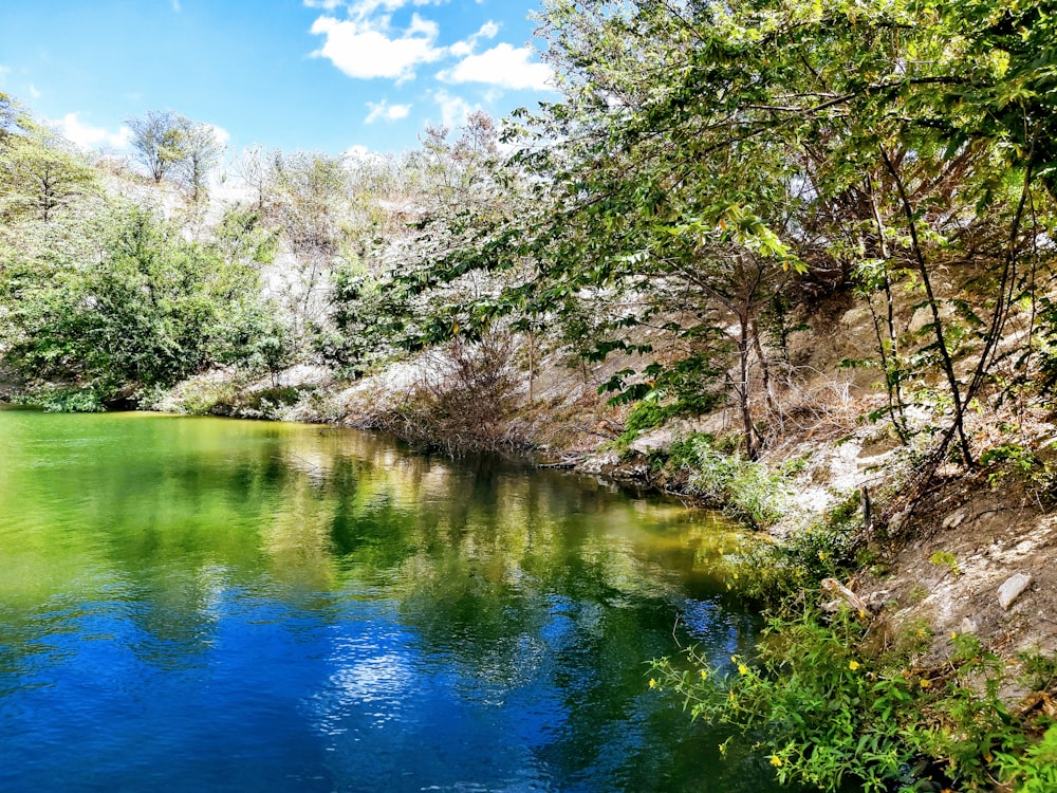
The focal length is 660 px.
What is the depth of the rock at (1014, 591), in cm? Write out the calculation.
Edges: (1030, 574), (1001, 607)
Real size: about 32.0 cm
Size in pixels = sqrt((1030 - 1001)^2 + (607 - 574)^2) = 44 px
Distance from the camera = focal length * real size / size in pixels = 660 * 32.0 / 44 = 480.0 cm
